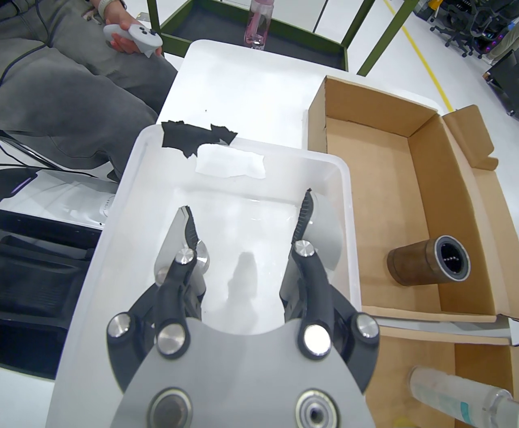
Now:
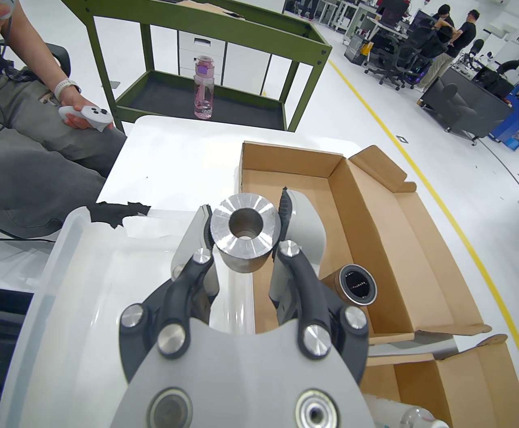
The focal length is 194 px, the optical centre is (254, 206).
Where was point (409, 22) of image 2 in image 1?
out of view
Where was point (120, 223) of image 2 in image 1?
[194, 152]
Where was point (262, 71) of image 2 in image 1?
[318, 10]
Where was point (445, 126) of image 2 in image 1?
[508, 108]
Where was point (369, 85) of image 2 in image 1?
[433, 45]
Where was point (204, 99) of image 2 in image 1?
[257, 33]
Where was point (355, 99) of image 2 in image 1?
[416, 58]
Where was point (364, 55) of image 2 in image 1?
[432, 9]
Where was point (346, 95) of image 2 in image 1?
[406, 52]
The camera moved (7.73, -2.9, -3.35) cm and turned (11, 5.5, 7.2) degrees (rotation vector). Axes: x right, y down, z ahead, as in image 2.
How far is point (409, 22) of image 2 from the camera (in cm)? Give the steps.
Match in image 1: out of view, so can't triangulate
Estimated depth ~ 293.9 cm
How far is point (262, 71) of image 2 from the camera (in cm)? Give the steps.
Match in image 1: (318, 10)
Lens distortion: too large to triangulate
Estimated depth ~ 163.1 cm
